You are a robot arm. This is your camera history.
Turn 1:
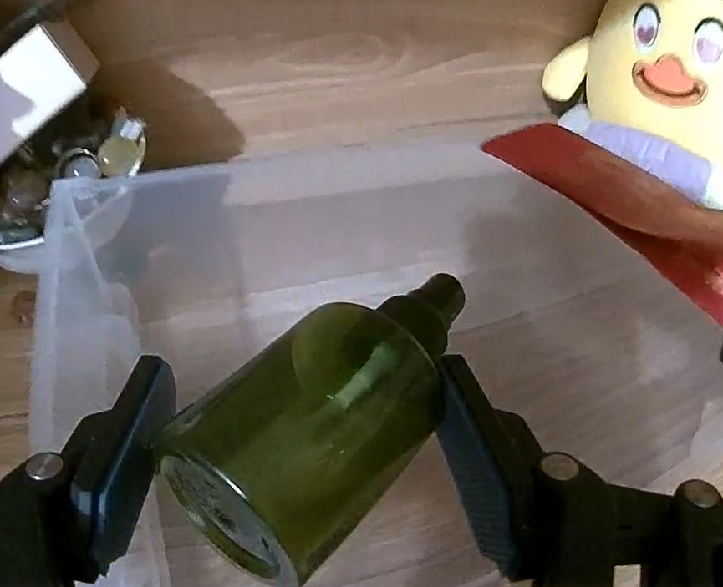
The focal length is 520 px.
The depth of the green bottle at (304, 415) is 9 cm.
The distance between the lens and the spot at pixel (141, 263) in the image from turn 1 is 19 cm.
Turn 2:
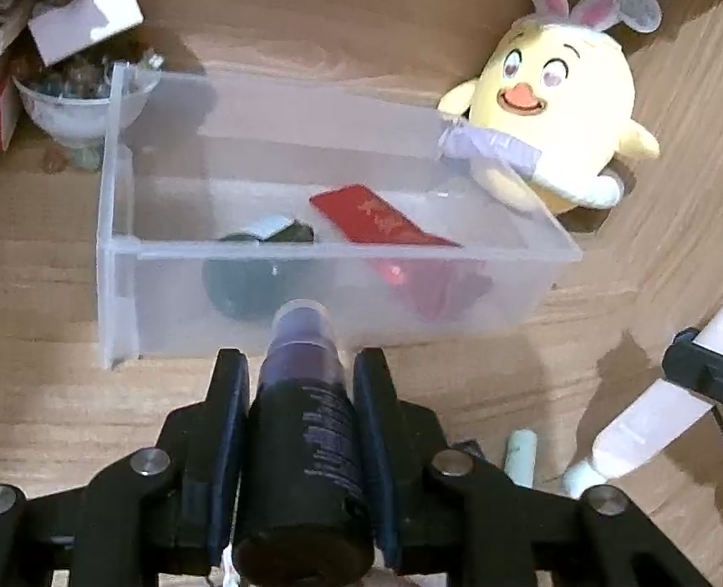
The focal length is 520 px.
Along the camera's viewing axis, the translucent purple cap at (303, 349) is 13 cm out.
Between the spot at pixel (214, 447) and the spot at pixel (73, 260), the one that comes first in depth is the spot at pixel (214, 447).
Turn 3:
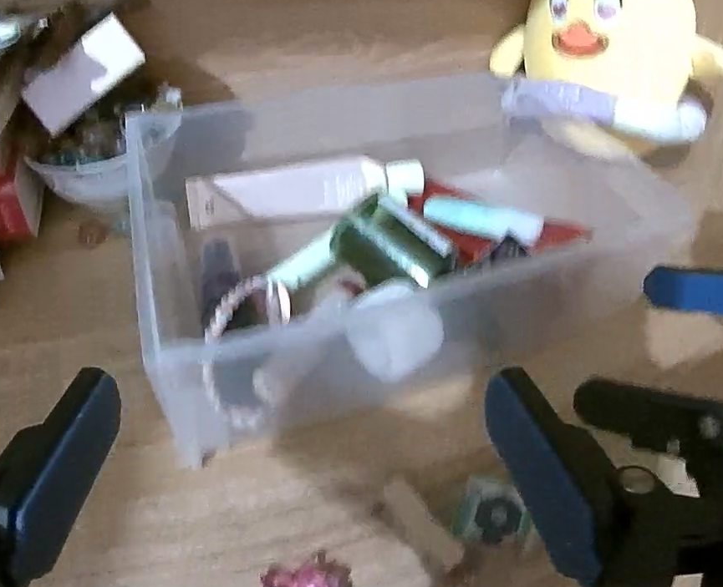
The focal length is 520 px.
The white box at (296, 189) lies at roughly 29 cm from the camera.
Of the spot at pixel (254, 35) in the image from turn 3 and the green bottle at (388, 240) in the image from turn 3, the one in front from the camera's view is the green bottle at (388, 240) in the image from turn 3.
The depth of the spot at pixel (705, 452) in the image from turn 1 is 21 cm.
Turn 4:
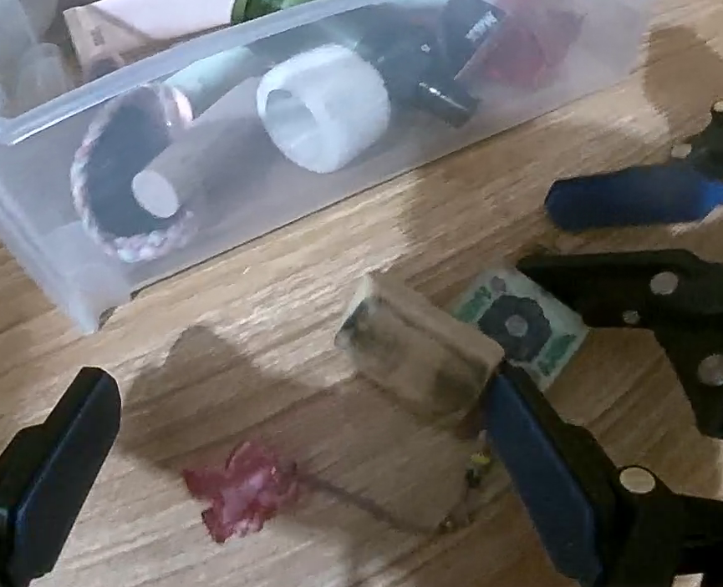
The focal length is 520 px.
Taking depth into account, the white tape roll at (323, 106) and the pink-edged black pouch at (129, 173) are 5 cm apart.
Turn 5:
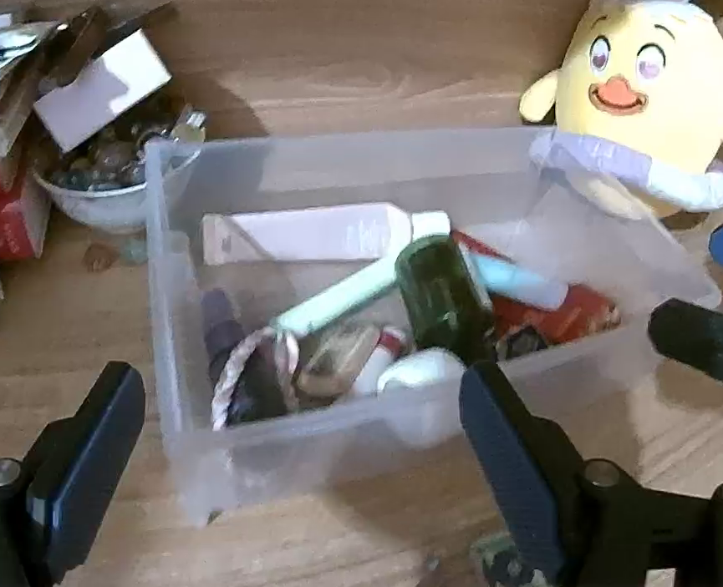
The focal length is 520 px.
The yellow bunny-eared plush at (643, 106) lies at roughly 30 cm from the camera.
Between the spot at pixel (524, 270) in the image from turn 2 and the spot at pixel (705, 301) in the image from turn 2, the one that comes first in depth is the spot at pixel (524, 270) in the image from turn 2.
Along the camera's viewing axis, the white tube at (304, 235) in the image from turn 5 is 28 cm out.
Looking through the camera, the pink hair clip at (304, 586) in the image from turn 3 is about 16 cm away.
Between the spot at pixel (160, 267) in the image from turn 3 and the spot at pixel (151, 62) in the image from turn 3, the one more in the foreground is the spot at pixel (160, 267) in the image from turn 3.
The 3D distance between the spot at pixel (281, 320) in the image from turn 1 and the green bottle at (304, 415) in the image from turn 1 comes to 14 cm.
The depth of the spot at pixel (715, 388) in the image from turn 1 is 23 cm.
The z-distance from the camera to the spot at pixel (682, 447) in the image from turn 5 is 24 cm.
